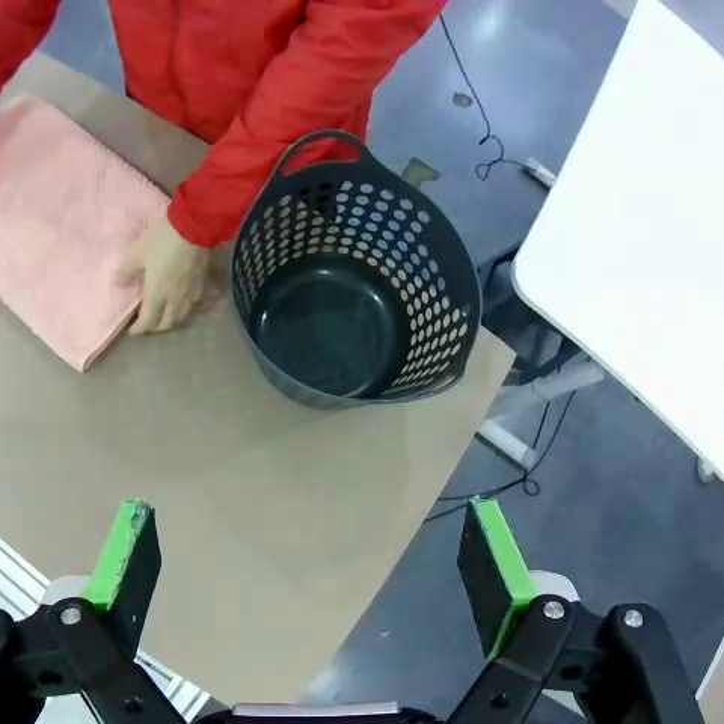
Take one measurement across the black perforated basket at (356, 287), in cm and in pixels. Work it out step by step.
Physical size ≈ 26.1 cm
Opposite edges: (252, 210), (457, 379)
Size in pixels = √((457 - 252)² + (379 - 210)²) = 266 px
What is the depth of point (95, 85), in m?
0.749
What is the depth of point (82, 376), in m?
0.655
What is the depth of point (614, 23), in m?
2.285
